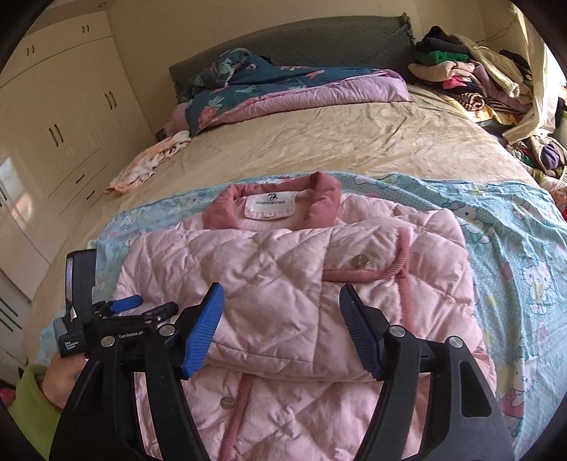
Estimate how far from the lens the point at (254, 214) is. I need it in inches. Roughly 14.5 in from the viewpoint.
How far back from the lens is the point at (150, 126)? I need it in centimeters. The depth is 214.5 cm.
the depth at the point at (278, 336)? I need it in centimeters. It's roughly 17.7 cm from the lens.
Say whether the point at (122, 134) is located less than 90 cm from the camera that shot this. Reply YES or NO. NO
